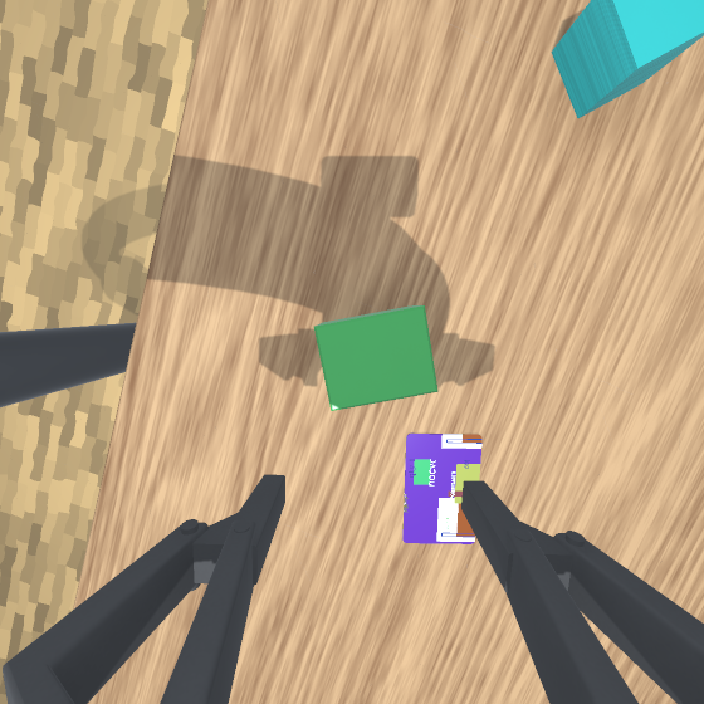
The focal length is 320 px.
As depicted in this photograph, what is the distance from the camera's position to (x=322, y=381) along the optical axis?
22.2 centimetres

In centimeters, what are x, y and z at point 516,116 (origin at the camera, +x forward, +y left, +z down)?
(19.7, -10.2, -14.7)

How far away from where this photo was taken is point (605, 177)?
0.202 meters

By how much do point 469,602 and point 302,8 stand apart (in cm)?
42.2

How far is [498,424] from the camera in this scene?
225mm

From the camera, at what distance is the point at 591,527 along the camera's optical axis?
0.773 feet

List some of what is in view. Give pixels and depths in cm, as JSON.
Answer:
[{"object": "card", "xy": [439, 487], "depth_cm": 23.1}, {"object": "block", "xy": [376, 357], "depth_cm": 17.2}]

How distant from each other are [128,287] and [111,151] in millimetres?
350

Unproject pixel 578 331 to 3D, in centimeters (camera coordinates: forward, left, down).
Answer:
(21.6, -15.4, -1.4)

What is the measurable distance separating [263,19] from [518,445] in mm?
320

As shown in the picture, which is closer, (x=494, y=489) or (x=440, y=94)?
(x=440, y=94)

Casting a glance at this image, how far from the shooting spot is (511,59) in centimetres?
19.3

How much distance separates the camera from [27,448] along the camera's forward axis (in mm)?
951

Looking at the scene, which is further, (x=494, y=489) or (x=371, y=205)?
(x=494, y=489)

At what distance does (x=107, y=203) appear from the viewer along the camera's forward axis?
85.1 centimetres

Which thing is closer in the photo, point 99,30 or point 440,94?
point 440,94

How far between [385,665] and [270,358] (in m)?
0.262

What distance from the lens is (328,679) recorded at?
25.6 centimetres
